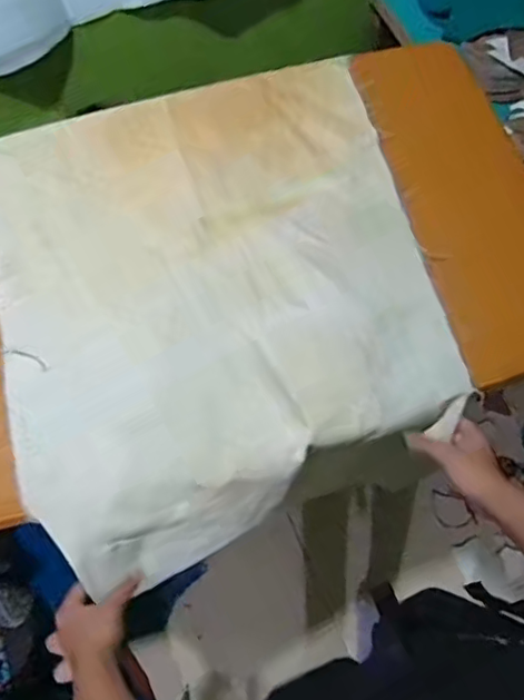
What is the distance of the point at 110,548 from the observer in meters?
0.644

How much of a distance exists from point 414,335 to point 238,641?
33.50 inches

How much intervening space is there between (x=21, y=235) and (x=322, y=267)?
13.91 inches

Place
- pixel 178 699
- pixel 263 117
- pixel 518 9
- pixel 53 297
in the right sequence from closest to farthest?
pixel 53 297 → pixel 263 117 → pixel 518 9 → pixel 178 699

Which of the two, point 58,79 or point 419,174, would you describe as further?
point 58,79

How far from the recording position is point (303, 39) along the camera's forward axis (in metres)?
1.154

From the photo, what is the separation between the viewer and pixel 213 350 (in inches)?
27.37

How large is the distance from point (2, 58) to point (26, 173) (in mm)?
287

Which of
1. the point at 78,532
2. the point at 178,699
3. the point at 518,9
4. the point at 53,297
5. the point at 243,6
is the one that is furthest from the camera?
the point at 178,699

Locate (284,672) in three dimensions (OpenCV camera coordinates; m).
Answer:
(0.045, 0.639, 1.240)

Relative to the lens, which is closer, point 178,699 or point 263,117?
point 263,117

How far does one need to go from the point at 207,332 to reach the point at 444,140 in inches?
14.21

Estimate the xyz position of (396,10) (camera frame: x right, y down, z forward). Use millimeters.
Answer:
(213, -534, 985)

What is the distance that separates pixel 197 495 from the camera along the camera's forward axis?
2.098 ft

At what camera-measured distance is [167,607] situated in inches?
49.52

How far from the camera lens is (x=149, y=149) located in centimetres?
80.2

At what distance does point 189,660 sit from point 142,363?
810 mm

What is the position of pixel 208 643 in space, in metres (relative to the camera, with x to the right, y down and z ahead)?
(-0.105, 0.583, 1.251)

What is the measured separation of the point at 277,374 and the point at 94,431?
0.655 ft

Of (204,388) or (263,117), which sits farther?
(263,117)

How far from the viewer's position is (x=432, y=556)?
1262 mm

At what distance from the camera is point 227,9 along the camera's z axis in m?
1.096

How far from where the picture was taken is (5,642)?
900mm
